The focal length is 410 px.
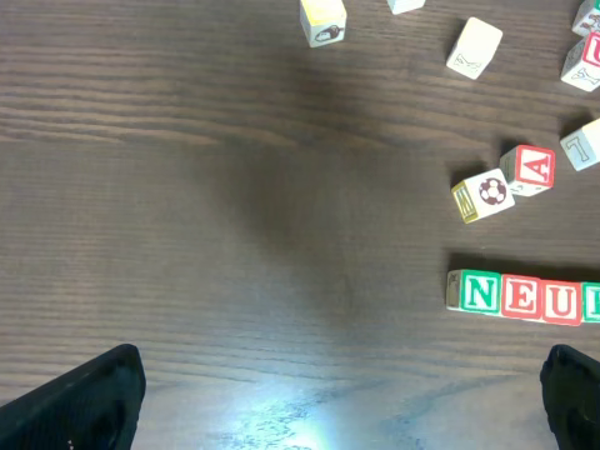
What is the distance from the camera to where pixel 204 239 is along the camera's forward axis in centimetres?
31.8

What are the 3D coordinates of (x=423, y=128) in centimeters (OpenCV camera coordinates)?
(10.2, -8.0, 32.9)

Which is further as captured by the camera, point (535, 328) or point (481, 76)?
point (481, 76)

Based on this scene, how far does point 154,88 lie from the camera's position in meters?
0.340

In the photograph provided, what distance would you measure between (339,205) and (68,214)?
8.14 inches

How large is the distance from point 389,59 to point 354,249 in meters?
0.166

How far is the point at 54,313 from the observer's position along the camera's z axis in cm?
31.2

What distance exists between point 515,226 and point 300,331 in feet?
0.625

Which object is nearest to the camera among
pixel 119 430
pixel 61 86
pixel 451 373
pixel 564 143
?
pixel 119 430

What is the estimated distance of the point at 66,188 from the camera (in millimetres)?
328

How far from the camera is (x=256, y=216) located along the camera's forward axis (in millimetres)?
320

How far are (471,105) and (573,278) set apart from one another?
16.4 centimetres

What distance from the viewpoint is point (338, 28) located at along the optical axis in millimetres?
324

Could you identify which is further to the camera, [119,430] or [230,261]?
[230,261]

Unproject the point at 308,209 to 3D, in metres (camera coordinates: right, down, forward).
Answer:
(0.007, -0.012, 0.320)

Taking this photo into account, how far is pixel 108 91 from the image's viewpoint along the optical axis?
0.341 metres

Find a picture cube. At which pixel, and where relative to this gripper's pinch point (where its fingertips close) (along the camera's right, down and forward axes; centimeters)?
[483,196], offset (12.6, -5.4, 19.2)

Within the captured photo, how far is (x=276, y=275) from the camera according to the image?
1.023ft
